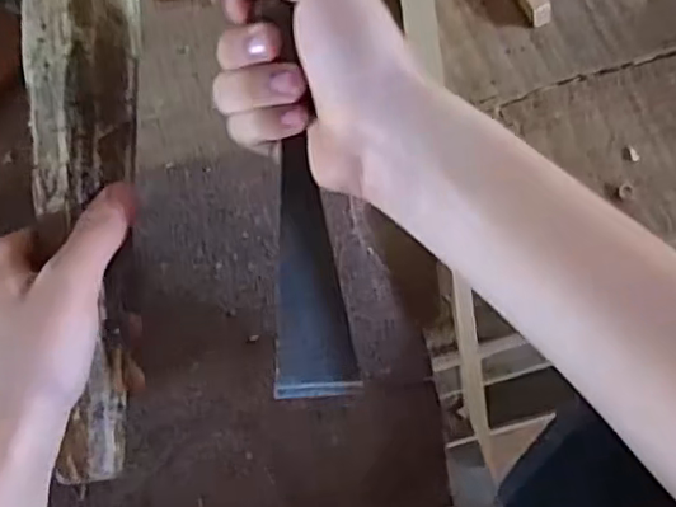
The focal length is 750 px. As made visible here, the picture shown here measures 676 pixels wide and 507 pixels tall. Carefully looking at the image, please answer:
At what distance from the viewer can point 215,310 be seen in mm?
384

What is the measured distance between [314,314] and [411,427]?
0.09 m

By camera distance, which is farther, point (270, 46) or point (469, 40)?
point (469, 40)

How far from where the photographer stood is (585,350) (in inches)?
10.94

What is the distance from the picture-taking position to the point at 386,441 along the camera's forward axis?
36.4cm

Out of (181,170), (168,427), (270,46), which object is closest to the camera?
(270,46)

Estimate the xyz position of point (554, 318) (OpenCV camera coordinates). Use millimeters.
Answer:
(79, 24, 281)

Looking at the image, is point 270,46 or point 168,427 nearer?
point 270,46

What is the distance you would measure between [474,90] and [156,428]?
0.24m

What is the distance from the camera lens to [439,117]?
286 mm

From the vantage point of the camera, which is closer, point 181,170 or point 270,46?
point 270,46

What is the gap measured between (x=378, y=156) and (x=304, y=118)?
3.8 cm

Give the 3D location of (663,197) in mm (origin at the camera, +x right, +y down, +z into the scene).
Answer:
(162, -27, 386)

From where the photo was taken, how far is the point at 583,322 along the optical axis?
274 millimetres

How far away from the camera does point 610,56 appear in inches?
16.17

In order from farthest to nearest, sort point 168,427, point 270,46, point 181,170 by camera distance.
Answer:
point 181,170 > point 168,427 > point 270,46

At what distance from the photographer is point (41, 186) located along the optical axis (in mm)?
357

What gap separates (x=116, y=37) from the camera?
15.04 inches

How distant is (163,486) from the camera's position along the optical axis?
0.36m

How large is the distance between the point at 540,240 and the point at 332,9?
0.12 m

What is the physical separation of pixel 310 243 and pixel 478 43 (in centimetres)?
17.4

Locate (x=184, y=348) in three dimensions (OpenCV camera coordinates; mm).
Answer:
(-79, 49, 381)

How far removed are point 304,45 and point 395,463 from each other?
0.651 feet
